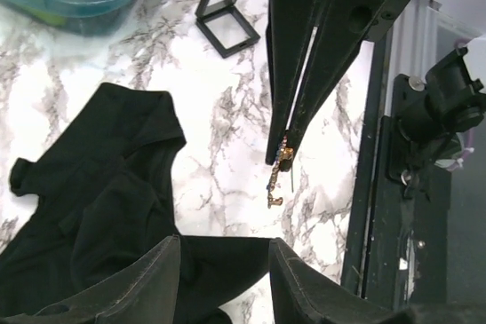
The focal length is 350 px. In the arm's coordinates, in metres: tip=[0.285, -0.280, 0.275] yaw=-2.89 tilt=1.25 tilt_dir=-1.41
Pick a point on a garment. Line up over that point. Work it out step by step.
Garment: pixel (100, 183)
Going straight down, the gripper lands at: (175, 298)
Error right in the image ~ -0.083 m
Error up in the image ~ 0.102 m
Image right, in the arm's axes = (cos(yaw), sin(yaw)) = (cos(-2.89), sin(-2.89)) = (-0.969, -0.249)
Image up, in the arm's axes = (-sin(yaw), cos(yaw)) = (0.249, -0.969)
Move = error right * image right + error up * image up = -0.083 * (-0.969, -0.249) + 0.102 * (0.249, -0.969) = (0.106, -0.078) m
Target = tip + move = (0.285, -0.280) + (0.106, -0.078) = (0.391, -0.358) m
Distance to move = sqrt(0.106**2 + (-0.078)**2) = 0.132 m
Lined up before the move (within 0.02 m)? 0.132 >= 0.02, so no
